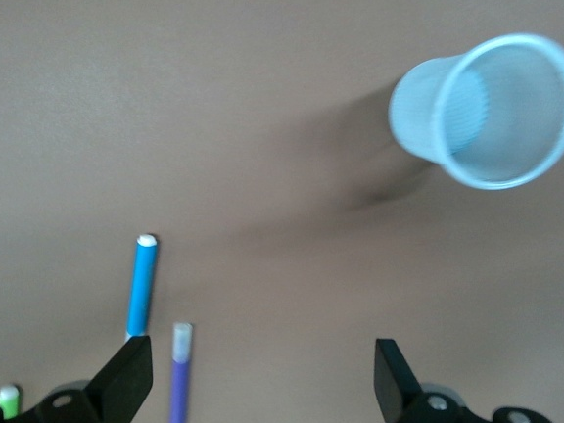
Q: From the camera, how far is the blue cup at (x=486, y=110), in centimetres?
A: 30.4
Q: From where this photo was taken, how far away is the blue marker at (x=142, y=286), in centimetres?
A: 34.5
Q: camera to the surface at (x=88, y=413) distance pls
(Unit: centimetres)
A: 10.5
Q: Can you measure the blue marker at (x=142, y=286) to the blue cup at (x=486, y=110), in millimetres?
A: 333
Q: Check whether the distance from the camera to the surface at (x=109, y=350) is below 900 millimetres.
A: yep
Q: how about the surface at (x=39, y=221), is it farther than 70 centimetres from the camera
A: nope
